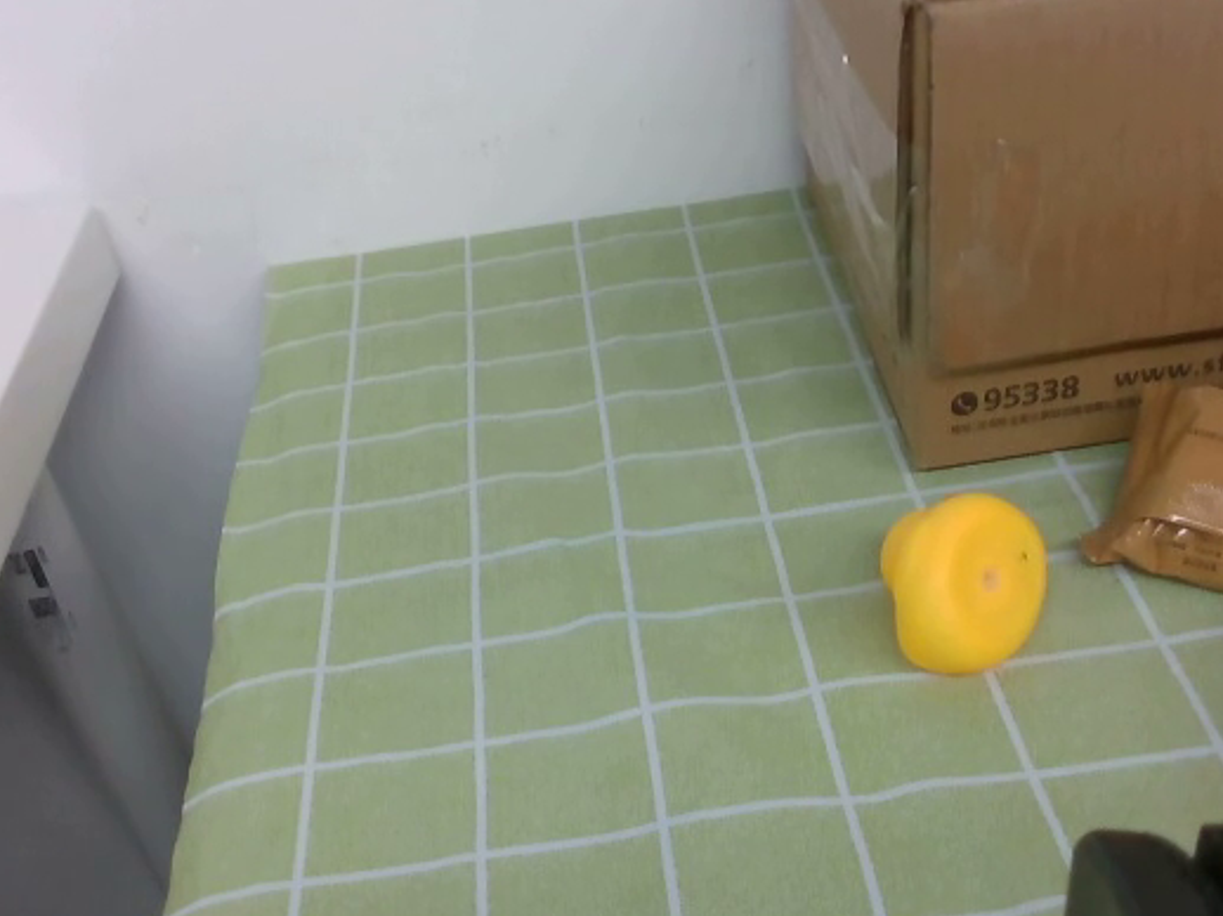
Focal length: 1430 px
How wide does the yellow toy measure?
0.041 meters
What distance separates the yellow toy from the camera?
0.368 meters
